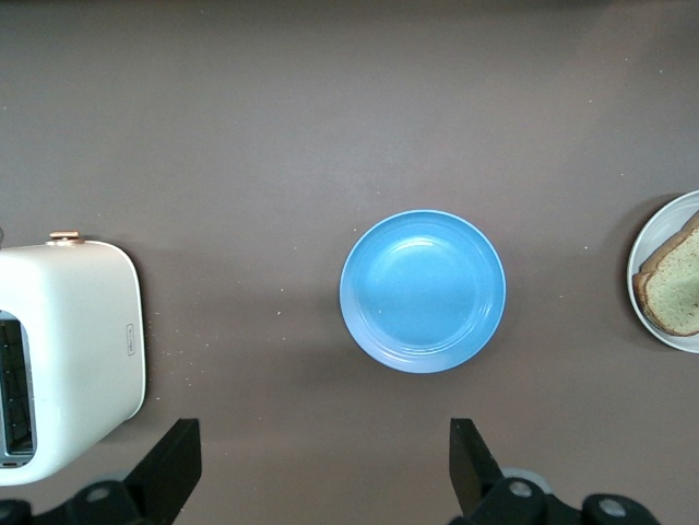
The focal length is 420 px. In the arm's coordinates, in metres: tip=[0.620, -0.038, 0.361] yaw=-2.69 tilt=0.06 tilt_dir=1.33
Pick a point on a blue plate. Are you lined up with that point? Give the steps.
Blue plate: at (423, 276)
Going straight down, the gripper lands at: (355, 280)
Gap right in the image ≈ 0.083 m
Gap up in the image ≈ 0.003 m
Image right, in the arm's axes = (cos(yaw), sin(yaw)) = (cos(-2.69), sin(-2.69)) = (-0.900, -0.436)
Image up, in the arm's axes = (-sin(yaw), cos(yaw)) = (0.436, -0.900)
Move = gap right × image right + gap up × image up = 0.083 × (-0.900, -0.436) + 0.003 × (0.436, -0.900) = (-0.073, -0.039) m
Goal = tip + move = (0.620, -0.038) + (-0.073, -0.039) = (0.547, -0.077) m
Distance to move = √((-0.073)² + (-0.039)²) = 0.083 m
Lined up (within 0.02 m)? 0.083 ≥ 0.02, so no
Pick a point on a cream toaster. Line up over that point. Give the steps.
Cream toaster: at (71, 325)
Going straight down, the gripper lands at: (355, 280)
Gap right in the image ≈ -0.269 m
Gap up in the image ≈ -0.019 m
Image right, in the arm's axes = (cos(yaw), sin(yaw)) = (cos(-2.69), sin(-2.69)) = (-0.900, -0.436)
Image up, in the arm's axes = (-sin(yaw), cos(yaw)) = (0.436, -0.900)
Move = gap right × image right + gap up × image up = -0.269 × (-0.900, -0.436) + (-0.019) × (0.436, -0.900) = (0.234, 0.134) m
Goal = tip + move = (0.620, -0.038) + (0.234, 0.134) = (0.854, 0.096) m
Distance to move = √(0.234² + 0.134²) = 0.270 m
Lined up before the move (within 0.02 m)? 0.270 ≥ 0.02, so no
